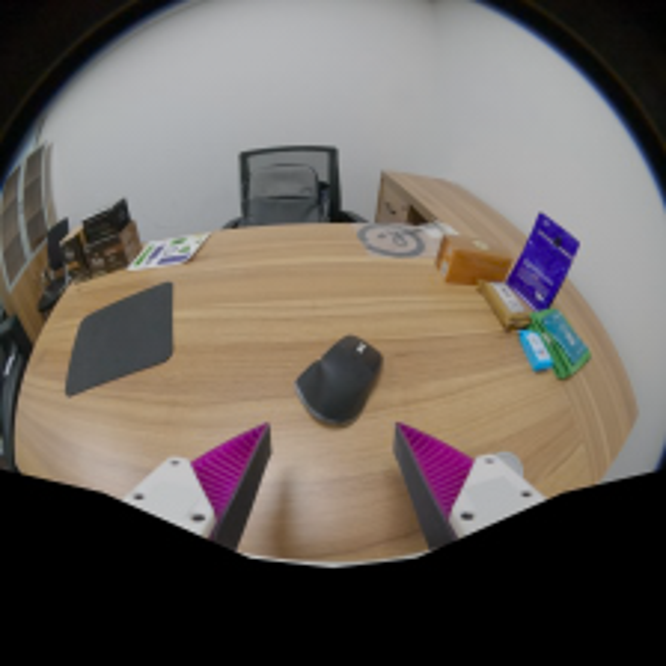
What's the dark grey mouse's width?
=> about 0.065m
